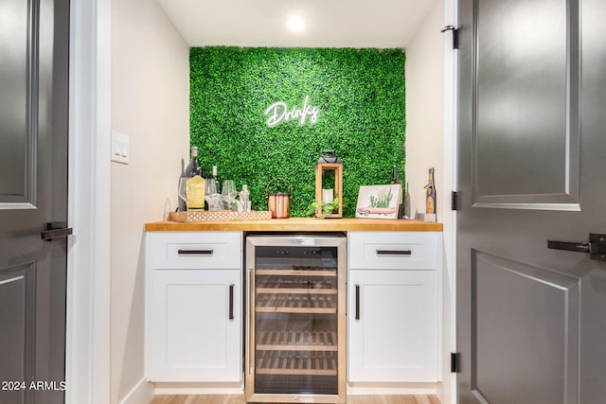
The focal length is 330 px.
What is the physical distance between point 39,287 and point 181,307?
719mm

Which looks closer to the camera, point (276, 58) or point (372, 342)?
point (372, 342)

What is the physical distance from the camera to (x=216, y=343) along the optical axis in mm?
1799

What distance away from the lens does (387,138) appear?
254 centimetres

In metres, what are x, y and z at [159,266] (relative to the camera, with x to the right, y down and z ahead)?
(-0.78, 0.35, 1.80)

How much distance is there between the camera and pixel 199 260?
1808 mm

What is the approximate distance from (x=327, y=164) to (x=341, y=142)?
0.29 metres

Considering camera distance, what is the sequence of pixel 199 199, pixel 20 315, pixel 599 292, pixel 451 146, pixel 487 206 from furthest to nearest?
pixel 199 199 > pixel 451 146 > pixel 487 206 > pixel 20 315 > pixel 599 292

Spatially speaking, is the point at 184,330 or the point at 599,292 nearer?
the point at 599,292

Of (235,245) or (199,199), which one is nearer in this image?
(235,245)

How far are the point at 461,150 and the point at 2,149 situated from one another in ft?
5.92

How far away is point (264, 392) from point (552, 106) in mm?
1838

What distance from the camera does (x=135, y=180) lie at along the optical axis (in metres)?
1.69

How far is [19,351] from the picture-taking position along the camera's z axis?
44.0 inches

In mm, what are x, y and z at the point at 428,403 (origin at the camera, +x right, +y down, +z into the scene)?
(675, 1086, 1780)

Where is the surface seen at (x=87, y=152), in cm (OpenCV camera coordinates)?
(-88, -20, 136)

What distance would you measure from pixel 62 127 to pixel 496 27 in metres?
1.76

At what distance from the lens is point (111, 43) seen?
4.79ft

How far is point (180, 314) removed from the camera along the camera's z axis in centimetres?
179

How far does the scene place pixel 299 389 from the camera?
5.94 ft

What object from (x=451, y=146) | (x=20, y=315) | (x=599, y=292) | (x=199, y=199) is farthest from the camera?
(x=199, y=199)

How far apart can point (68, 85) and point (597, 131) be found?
71.6 inches

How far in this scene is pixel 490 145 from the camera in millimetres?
1363
